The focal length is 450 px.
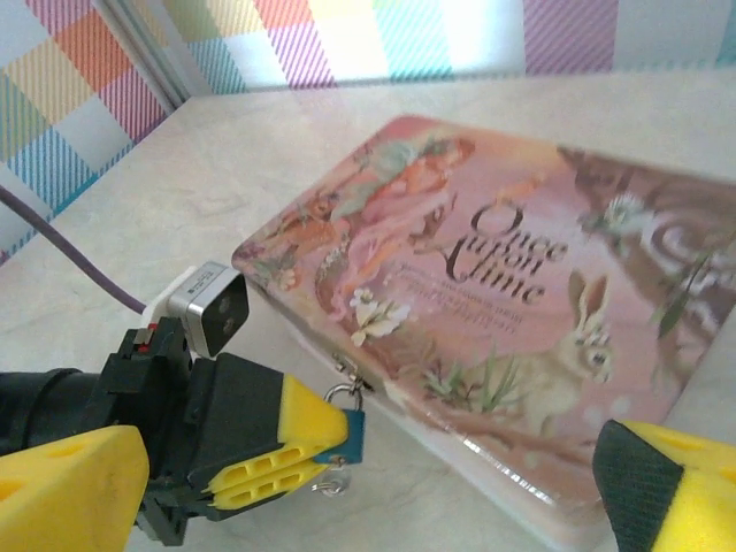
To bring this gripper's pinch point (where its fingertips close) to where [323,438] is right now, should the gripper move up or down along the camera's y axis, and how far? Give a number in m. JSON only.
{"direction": "down", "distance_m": 0.037}

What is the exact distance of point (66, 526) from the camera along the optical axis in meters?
0.07

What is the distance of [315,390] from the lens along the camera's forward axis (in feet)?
1.02

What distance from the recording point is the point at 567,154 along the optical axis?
0.852 feet

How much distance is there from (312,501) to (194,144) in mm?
540

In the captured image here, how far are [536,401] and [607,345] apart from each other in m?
0.04

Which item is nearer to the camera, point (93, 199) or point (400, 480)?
point (400, 480)

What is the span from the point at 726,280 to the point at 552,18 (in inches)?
15.33

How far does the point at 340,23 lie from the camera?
0.57 meters

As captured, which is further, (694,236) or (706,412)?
(706,412)

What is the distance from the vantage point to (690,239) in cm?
19.9

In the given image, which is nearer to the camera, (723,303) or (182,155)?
(723,303)

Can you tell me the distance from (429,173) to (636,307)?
147mm

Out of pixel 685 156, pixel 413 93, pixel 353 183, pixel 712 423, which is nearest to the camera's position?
pixel 712 423

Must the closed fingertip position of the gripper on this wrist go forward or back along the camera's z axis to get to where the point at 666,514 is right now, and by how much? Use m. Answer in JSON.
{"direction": "back", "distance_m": 0.020}

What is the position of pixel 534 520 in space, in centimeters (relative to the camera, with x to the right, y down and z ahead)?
(7.3, 10.4, 19.2)

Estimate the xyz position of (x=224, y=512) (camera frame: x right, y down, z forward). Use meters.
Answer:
(-0.064, 0.109, 0.209)

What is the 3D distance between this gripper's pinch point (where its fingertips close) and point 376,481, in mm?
185

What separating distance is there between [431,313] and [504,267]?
43 mm

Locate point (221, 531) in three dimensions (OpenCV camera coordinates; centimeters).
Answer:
(-8.4, 15.2, 26.8)

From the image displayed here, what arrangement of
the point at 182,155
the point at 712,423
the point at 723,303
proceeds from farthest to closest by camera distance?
the point at 182,155, the point at 712,423, the point at 723,303

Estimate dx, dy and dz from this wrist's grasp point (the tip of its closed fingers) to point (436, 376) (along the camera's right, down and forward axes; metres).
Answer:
(0.031, 0.008, 0.104)

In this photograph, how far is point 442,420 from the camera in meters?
0.18

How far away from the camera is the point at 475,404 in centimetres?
18.3

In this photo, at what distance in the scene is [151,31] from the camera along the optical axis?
2.385 feet

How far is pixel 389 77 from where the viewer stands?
0.60 metres

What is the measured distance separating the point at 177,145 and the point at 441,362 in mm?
598
